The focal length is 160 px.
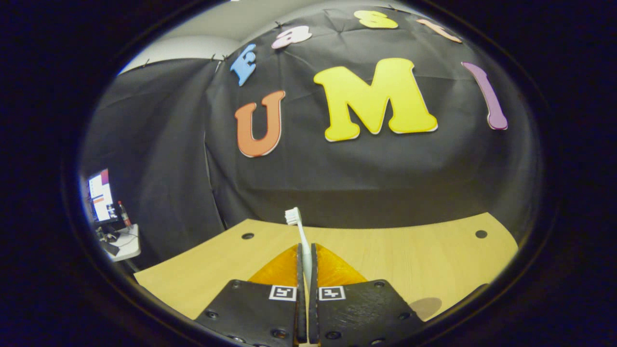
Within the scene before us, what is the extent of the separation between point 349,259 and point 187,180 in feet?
3.216

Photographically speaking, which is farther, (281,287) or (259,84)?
(259,84)

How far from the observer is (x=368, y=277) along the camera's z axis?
26.6 centimetres

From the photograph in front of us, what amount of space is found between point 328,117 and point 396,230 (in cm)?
50.1

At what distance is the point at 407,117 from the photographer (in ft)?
1.207

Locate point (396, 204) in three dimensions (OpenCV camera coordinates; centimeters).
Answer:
(27.7, 10.0, 43.9)

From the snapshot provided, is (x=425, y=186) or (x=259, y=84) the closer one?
(x=425, y=186)

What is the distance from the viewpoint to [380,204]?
1.528ft

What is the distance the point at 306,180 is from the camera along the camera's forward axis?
1.910 feet

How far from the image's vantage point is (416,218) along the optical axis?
415 mm

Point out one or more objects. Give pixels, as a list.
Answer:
- screen (100,193)

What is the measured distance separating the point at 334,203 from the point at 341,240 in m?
0.151

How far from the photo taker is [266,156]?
0.671 metres

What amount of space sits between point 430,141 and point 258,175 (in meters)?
0.710

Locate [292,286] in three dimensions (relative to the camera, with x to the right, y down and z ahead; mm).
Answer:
(-11, 74, 71)

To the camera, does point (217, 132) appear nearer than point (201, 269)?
No

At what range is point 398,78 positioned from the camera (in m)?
0.341

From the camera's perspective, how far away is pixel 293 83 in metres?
0.553
